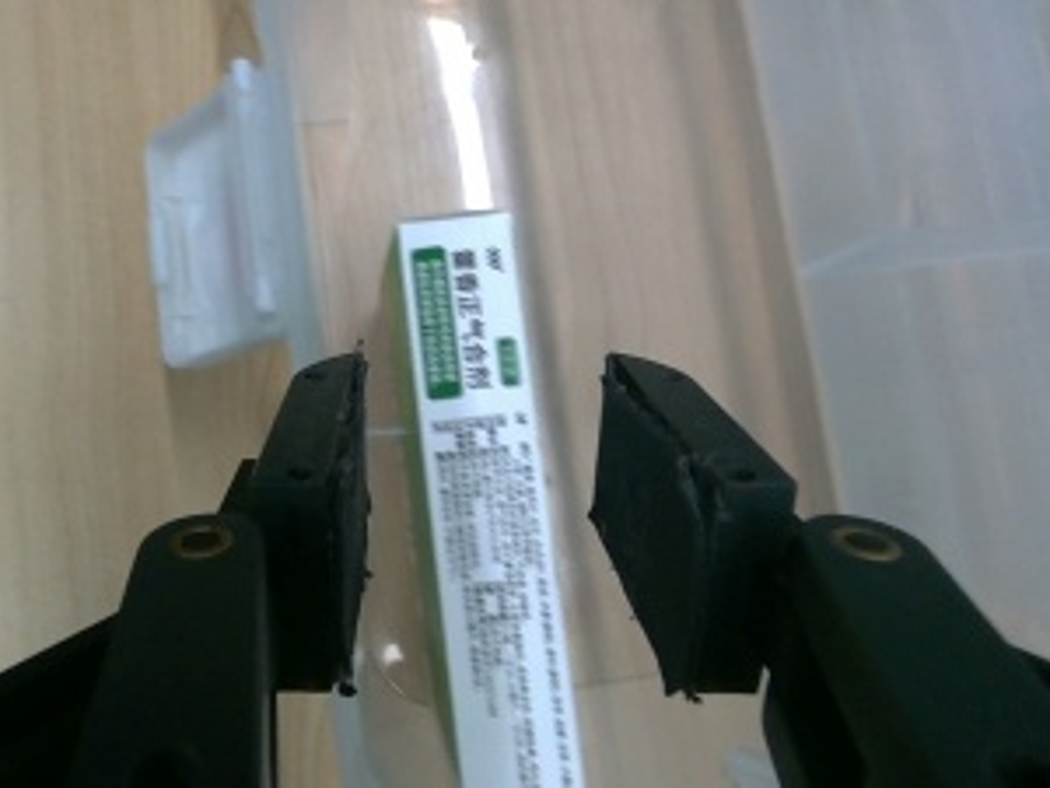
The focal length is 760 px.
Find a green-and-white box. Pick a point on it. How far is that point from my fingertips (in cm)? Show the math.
Where the fingertips would meet: at (478, 411), depth ≈ 11.2 cm
Green-and-white box: at (481, 474), depth ≈ 17.5 cm
Forward = object depth - fingertip depth = 17.5 - 11.2 = 6.3 cm
Right of the fingertips ≈ 0.6 cm
Down from the fingertips ≈ 1.8 cm
Distance = √(forward² + right² + down²) = √(6.3² + 0.6² + 1.8²) = 6.6 cm
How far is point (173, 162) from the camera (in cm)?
22.4
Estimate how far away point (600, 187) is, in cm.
28.7
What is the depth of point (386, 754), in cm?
25.6
